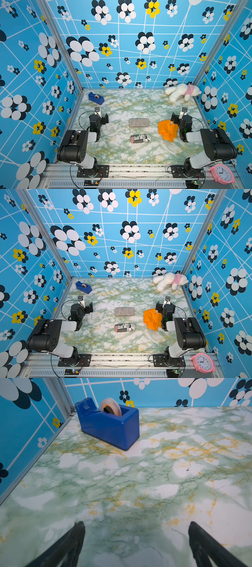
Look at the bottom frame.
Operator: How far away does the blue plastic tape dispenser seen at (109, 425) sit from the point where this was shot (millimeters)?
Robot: Close to 231 millimeters.
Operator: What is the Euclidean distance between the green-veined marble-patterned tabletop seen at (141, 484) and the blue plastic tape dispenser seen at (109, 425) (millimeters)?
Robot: About 138 millimeters, straight-line.
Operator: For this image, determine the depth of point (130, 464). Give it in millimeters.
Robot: The camera is 231 millimeters from point (130, 464).
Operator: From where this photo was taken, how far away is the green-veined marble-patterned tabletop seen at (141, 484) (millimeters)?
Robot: The depth is 200 millimeters.
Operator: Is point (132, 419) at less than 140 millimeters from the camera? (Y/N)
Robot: N
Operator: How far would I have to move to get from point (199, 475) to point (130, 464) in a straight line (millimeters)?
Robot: Somewhere around 136 millimeters.
